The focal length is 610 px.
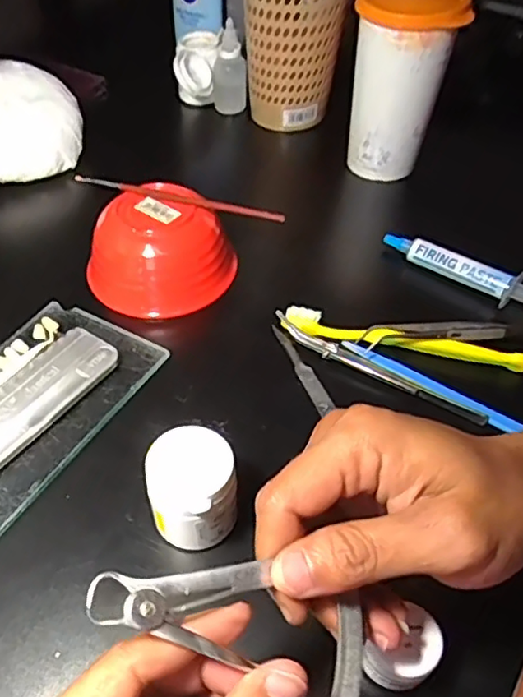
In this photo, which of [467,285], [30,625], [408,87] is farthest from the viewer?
[408,87]

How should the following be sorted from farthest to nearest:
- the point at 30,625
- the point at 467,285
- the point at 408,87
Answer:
the point at 408,87 > the point at 467,285 > the point at 30,625

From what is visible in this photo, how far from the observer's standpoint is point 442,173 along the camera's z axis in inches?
29.47

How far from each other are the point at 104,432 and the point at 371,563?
0.201 metres

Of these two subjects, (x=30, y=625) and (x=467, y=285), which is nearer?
(x=30, y=625)

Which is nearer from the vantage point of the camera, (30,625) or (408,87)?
(30,625)

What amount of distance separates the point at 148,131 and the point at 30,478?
625mm

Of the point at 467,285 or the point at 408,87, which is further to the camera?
the point at 408,87

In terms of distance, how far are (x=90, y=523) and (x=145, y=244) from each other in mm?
194

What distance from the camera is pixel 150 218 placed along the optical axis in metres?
0.428

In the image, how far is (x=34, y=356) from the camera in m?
0.389

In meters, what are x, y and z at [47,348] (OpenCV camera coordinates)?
(-0.143, 0.003, 0.393)

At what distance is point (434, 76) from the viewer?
0.501 metres

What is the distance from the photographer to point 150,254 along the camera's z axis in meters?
0.427

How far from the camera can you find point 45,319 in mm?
407

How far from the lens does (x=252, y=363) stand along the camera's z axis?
15.83 inches

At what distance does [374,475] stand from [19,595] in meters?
0.194

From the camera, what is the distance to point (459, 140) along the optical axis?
2.331 ft

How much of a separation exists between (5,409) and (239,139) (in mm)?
406

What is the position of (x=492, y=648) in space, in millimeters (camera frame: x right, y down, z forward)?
(109, 145, 284)

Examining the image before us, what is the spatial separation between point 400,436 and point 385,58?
0.351 meters

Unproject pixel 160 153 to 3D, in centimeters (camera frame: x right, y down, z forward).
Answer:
(-14.3, -25.6, 86.7)

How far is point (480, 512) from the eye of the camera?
211mm
